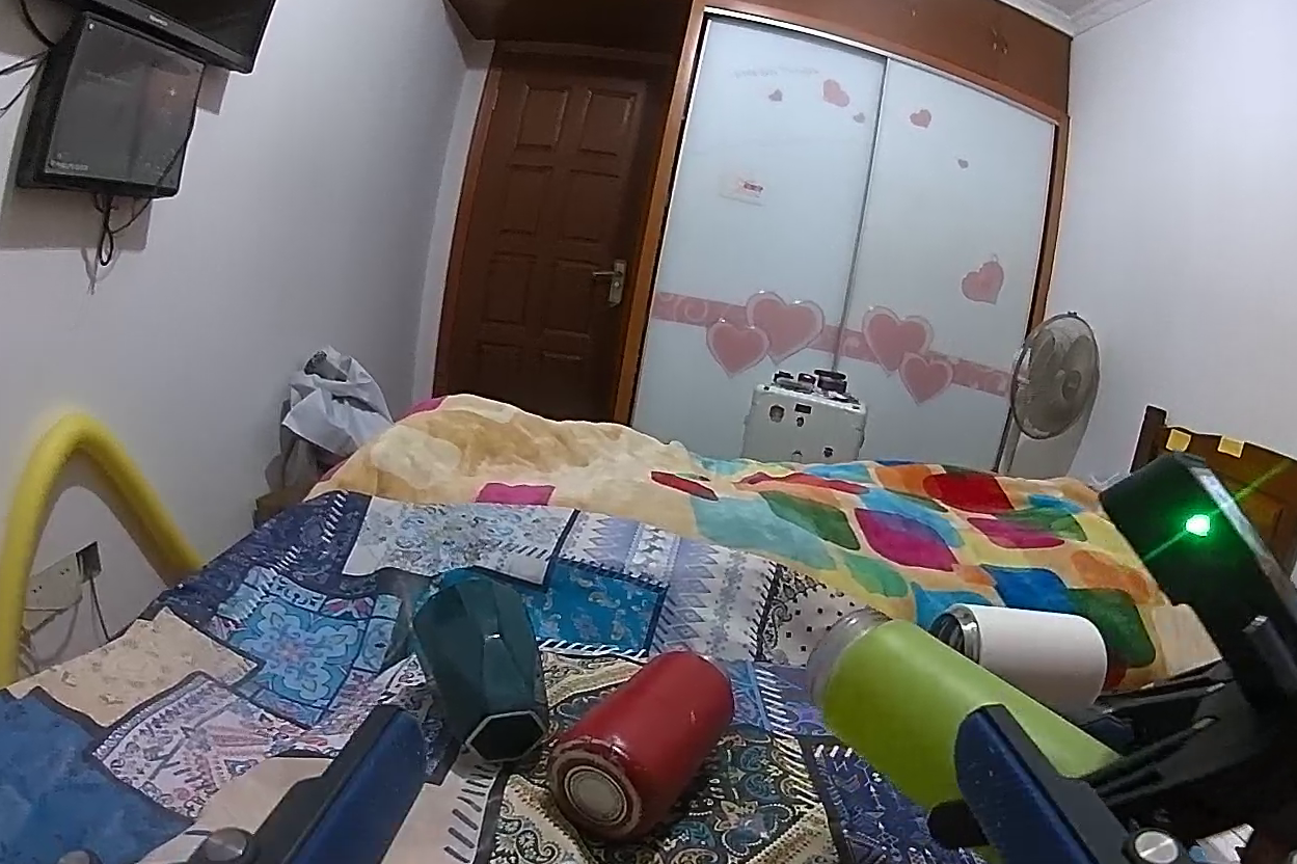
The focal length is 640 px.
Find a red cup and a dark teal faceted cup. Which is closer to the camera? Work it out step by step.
Red cup: pixel (643, 756), depth ≈ 27.2 cm
Dark teal faceted cup: pixel (477, 680), depth ≈ 31.3 cm
Depths: 27.2 < 31.3
Closer: red cup
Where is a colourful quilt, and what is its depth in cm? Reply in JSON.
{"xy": [898, 533], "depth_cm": 95.6}
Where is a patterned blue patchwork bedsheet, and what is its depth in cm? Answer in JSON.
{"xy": [171, 773], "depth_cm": 30.7}
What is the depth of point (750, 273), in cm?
215.2
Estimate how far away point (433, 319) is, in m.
2.692
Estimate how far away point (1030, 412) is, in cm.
179.4
